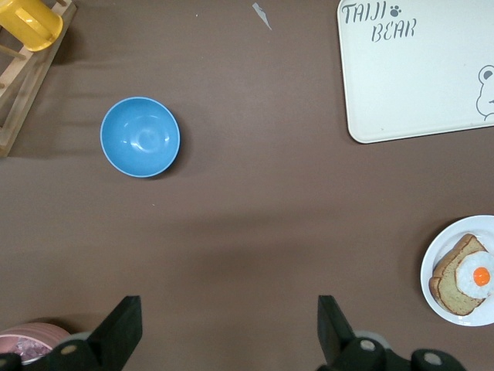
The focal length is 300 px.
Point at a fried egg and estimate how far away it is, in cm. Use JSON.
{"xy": [475, 277], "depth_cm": 54.5}
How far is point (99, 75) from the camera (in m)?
0.545
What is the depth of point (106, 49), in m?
0.540
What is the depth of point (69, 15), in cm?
52.5
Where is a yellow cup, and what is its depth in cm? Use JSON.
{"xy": [28, 22], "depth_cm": 44.3}
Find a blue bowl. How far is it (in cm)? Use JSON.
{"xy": [140, 137], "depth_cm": 55.0}
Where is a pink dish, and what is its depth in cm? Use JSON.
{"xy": [31, 342], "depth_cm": 54.4}
